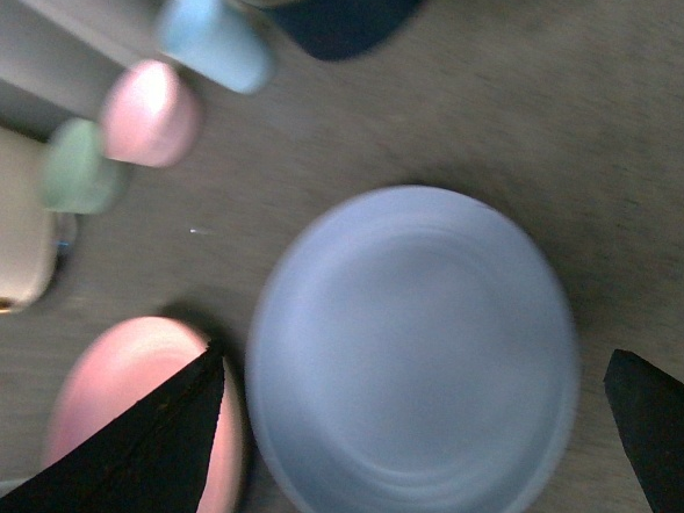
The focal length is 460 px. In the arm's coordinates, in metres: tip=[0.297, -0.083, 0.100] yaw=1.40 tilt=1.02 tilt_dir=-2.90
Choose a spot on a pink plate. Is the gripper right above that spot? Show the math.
Pink plate: at (141, 352)
Going straight down, the gripper lands at: (569, 409)
Gap right in the image ≈ -0.360 m
Gap up in the image ≈ 0.054 m
Image right, in the arm's axes = (cos(yaw), sin(yaw)) = (cos(1.40), sin(1.40)) = (0.170, 0.985)
Image up, in the arm's axes = (-sin(yaw), cos(yaw)) = (-0.985, 0.170)
Move = gap right × image right + gap up × image up = -0.360 × (0.170, 0.985) + 0.054 × (-0.985, 0.170) = (-0.114, -0.345) m
Goal = tip + move = (0.297, -0.083) + (-0.114, -0.345) = (0.183, -0.428) m
Length of the move = √((-0.114)² + (-0.345)²) = 0.363 m
Lined up (within 0.02 m)? 0.363 ≥ 0.02, so no
